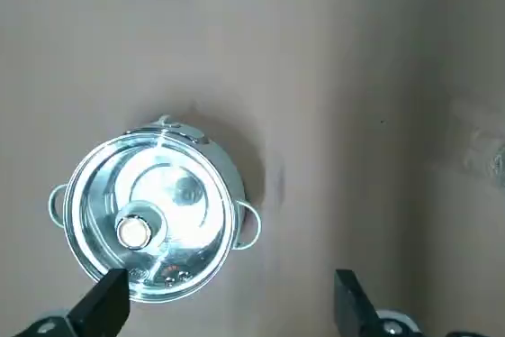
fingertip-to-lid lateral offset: left 13 cm
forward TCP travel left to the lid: 30 cm
